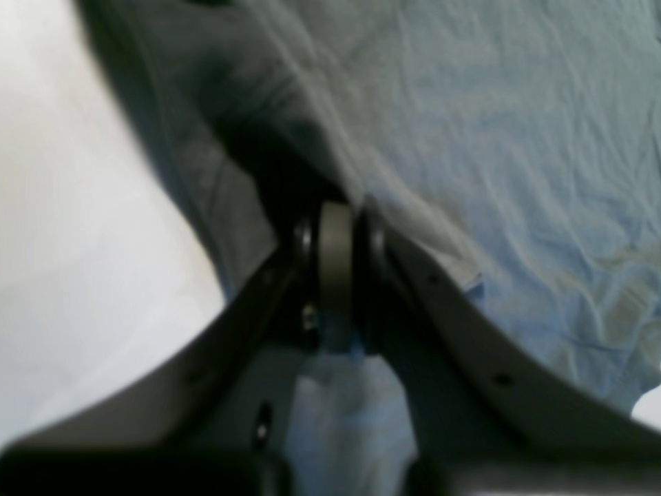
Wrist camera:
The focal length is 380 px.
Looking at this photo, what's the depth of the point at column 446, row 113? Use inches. About 6.3 in
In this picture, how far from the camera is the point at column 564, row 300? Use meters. About 0.202 m
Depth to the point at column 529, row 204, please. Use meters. About 0.190 m
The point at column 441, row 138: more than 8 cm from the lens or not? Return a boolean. True
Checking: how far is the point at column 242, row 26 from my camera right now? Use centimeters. About 10.5 cm
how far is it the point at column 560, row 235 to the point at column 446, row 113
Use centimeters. About 10.3 cm
